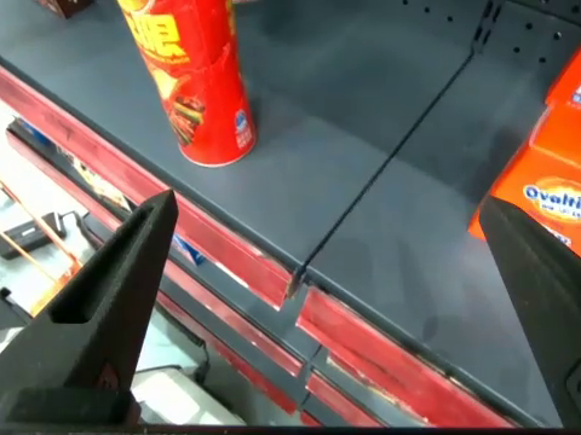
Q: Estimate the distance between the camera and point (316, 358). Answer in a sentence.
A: I'd estimate 64.2 cm.
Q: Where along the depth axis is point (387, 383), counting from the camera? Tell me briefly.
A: Around 27.3 cm.
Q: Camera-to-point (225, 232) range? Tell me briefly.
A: Somewhere near 30.4 cm.
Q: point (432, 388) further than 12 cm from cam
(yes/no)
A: Yes.
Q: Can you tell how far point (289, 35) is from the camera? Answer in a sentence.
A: I'd say 41.0 cm.
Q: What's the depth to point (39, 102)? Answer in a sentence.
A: The camera is 37.2 cm from point (39, 102).
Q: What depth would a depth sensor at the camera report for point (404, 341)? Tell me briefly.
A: Roughly 25.5 cm.
